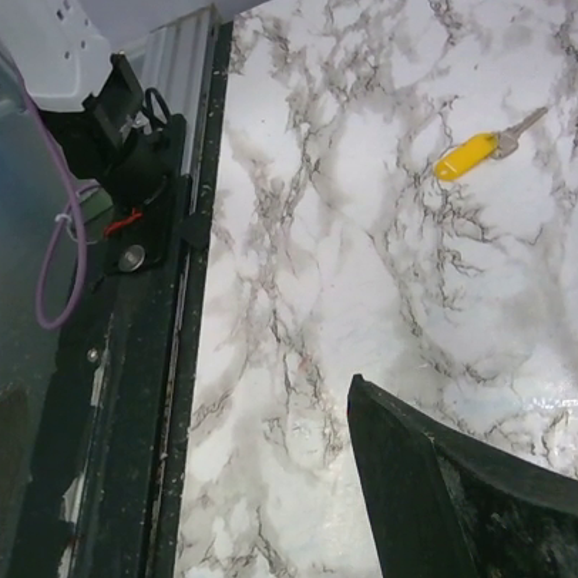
How far is the yellow-headed key @ [480, 147] from the end of the gripper fingers? Use mm. Number only.
370
Left or right: where is the plain silver key @ [508, 140] relative to the jaws?
right
How much more must the gripper move forward for its fingers to be level with the plain silver key @ [508, 140]? Use mm. Number only.
285
